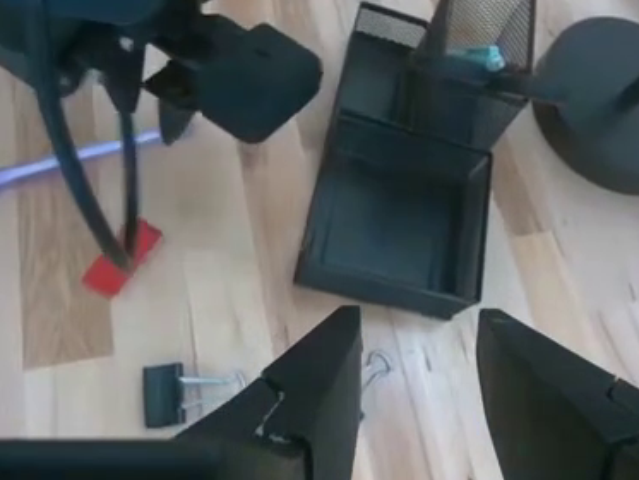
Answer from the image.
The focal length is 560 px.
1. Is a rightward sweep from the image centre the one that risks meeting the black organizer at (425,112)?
Yes.
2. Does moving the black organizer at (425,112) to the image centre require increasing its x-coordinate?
No.
